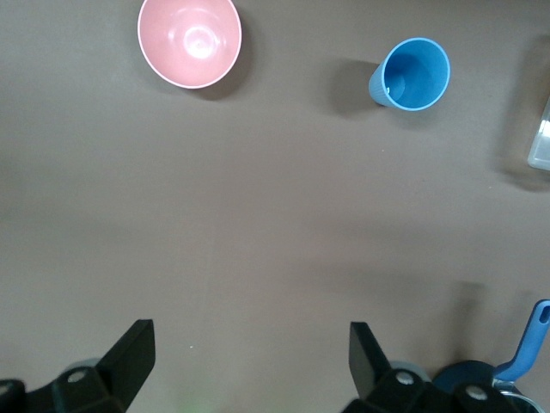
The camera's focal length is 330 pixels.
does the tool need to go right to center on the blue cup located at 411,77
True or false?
True.
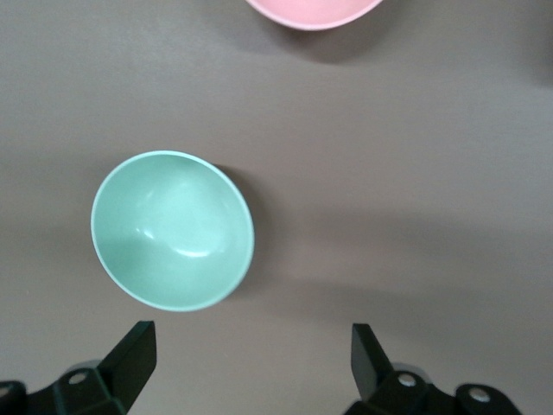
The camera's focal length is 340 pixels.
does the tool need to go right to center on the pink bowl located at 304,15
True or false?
True.
